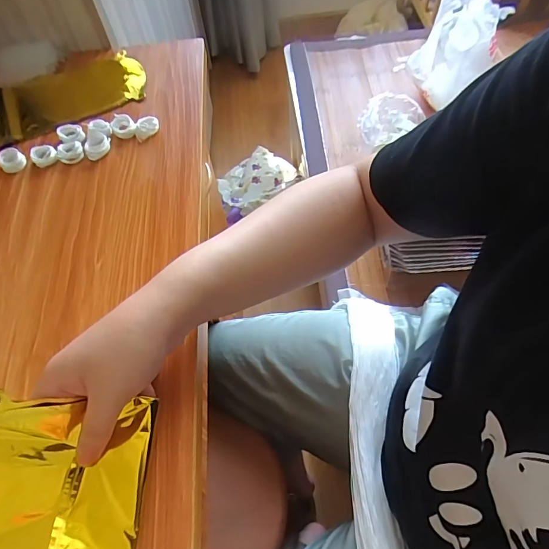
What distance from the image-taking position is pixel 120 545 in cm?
25.2

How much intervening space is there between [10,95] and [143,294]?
455 millimetres

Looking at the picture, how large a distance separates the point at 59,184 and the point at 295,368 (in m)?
0.367

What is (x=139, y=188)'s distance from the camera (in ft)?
1.433

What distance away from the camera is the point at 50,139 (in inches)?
19.51

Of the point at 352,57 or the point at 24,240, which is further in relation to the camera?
the point at 352,57

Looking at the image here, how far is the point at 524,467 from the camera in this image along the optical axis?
10.20 inches

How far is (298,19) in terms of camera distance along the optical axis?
73.60 inches

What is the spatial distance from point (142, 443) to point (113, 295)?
145mm

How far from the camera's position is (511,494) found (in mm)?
274

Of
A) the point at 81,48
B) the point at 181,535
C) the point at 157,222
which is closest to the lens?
the point at 181,535

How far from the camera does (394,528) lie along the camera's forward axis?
43.3 cm

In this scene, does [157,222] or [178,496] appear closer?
[178,496]

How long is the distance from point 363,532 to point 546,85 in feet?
1.413

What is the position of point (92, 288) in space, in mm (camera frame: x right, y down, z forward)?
(-175, 13, 380)

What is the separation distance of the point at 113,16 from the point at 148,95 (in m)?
0.224

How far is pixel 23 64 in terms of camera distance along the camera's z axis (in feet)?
1.862

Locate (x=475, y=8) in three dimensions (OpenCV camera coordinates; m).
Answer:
(0.414, -0.548, 0.850)

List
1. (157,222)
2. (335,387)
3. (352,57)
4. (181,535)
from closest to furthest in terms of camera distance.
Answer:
(181,535), (157,222), (335,387), (352,57)

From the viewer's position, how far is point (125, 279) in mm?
383

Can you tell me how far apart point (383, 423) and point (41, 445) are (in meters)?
0.361

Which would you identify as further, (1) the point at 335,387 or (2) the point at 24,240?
(1) the point at 335,387

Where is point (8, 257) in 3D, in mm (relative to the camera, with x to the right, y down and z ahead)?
(-270, -17, 402)
